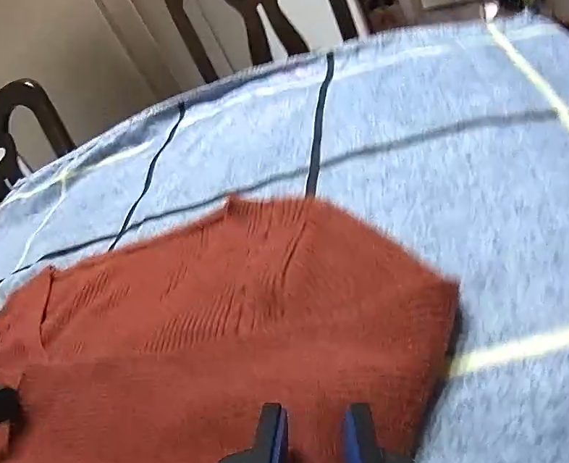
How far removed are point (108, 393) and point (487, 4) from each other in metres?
3.487

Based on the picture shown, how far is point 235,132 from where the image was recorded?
1.211 feet

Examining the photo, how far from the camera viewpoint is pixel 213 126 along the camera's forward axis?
1.294ft

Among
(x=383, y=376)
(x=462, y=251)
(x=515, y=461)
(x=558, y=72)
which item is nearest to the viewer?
(x=515, y=461)

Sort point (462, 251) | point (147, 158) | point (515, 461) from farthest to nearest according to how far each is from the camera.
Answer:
point (147, 158)
point (462, 251)
point (515, 461)

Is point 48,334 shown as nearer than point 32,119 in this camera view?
Yes

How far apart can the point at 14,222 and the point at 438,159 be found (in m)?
0.506

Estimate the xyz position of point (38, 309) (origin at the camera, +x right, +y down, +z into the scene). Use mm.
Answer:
(-187, 52, 297)

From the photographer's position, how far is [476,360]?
140 millimetres

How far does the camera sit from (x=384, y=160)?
0.255 metres

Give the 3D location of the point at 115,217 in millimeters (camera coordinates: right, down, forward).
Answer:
(-142, -16, 359)

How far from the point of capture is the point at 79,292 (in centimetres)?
28.5

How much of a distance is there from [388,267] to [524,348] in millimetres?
67

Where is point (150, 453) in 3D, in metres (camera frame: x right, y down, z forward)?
(-0.056, 0.087, 0.157)

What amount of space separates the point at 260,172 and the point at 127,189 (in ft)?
0.484

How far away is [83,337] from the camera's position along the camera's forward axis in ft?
0.814

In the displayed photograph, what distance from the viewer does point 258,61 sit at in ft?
3.411

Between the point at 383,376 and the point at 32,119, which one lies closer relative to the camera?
the point at 383,376

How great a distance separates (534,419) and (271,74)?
0.395m

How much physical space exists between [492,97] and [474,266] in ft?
0.503

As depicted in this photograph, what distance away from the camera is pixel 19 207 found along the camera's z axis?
51.0 cm

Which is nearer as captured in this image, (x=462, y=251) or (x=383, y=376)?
(x=383, y=376)

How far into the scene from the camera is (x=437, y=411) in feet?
0.437
